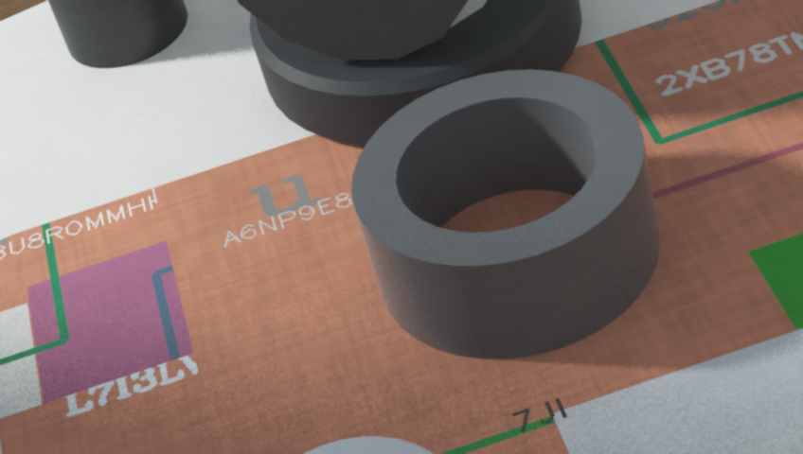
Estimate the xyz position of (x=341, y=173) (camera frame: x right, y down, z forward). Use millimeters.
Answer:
(-25, -22, 799)

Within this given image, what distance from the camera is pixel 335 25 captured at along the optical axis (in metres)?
0.778

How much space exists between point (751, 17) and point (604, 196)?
176 millimetres

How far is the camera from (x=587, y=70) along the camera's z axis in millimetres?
815

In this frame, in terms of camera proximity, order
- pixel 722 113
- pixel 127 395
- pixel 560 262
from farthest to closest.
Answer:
pixel 722 113 → pixel 127 395 → pixel 560 262

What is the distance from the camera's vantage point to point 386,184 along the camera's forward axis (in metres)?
0.711

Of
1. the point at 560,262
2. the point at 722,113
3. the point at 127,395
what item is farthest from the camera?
the point at 722,113

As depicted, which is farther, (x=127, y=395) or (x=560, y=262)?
(x=127, y=395)

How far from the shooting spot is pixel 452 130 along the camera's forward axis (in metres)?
0.740

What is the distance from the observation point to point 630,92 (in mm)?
798

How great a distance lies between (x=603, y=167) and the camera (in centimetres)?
69.2

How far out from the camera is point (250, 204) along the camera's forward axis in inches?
31.36

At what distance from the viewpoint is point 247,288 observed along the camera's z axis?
0.758m

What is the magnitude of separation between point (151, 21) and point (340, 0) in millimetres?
149

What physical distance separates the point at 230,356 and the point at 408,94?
13.4 centimetres

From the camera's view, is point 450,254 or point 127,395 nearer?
point 450,254

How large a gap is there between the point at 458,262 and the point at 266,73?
0.188 m

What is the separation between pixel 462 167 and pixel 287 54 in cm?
10.5

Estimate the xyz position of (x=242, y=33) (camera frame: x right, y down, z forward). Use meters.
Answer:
(-0.074, -0.091, 0.893)

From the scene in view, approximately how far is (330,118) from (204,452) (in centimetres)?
17.1

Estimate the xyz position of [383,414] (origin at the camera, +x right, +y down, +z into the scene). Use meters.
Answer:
(-0.006, 0.068, 0.691)

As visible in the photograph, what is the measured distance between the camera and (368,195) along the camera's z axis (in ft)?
2.326
